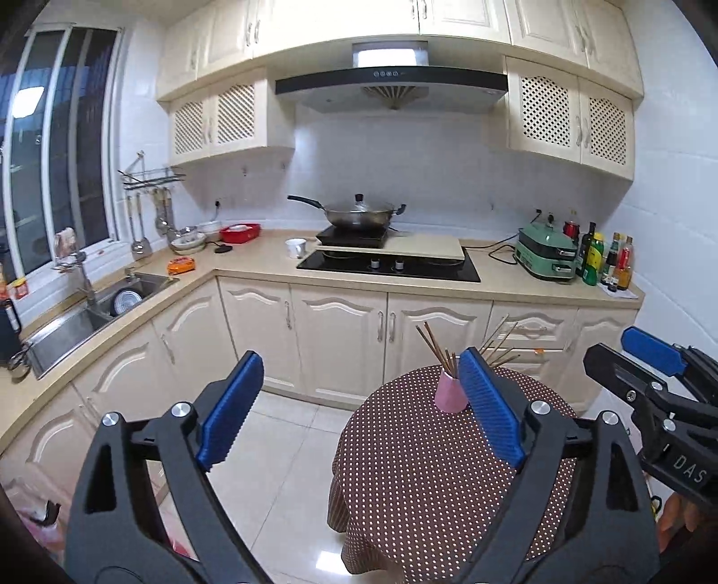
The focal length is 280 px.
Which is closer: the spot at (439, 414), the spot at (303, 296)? The closer one is the spot at (439, 414).
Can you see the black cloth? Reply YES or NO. NO.
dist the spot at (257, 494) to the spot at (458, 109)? Around 2000 mm, point to point.
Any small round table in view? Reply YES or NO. YES.
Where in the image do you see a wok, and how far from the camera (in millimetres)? (359, 213), 1115 mm
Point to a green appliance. (545, 253)
